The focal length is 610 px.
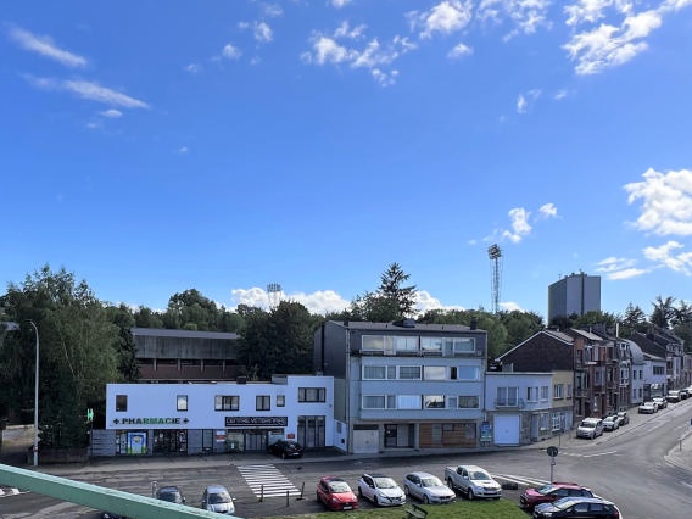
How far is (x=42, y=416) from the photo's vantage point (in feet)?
103

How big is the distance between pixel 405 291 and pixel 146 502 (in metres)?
66.9

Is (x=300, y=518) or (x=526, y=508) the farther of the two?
(x=526, y=508)

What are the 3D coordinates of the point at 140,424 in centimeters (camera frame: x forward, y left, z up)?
(3345, 1215, -977)

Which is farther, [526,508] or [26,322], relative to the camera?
[26,322]

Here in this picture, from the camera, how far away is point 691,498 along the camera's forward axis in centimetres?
2900

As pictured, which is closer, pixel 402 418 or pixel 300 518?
pixel 300 518

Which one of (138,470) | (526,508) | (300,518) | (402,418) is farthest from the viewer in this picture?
(402,418)

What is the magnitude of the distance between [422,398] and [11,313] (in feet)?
82.6

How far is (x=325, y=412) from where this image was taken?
38573 mm

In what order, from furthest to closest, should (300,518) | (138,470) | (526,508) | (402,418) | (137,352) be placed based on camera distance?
(137,352) > (402,418) > (138,470) > (526,508) > (300,518)

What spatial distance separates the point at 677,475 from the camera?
34273 millimetres

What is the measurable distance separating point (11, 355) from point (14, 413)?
3.38m

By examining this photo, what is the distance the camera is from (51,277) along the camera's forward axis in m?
33.1

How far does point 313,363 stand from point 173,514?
46.4 m

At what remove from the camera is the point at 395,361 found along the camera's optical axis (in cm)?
3803

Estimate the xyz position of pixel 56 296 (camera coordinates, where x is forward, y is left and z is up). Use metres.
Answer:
(32.79, 16.41, -2.21)

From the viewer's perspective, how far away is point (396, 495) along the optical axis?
23.5 metres

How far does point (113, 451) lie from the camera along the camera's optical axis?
108 ft

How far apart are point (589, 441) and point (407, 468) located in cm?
1954

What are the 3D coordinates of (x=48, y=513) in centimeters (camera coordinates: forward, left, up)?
(2107, 1154, -980)

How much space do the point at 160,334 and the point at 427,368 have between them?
24.5m

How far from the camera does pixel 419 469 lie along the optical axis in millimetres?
32496
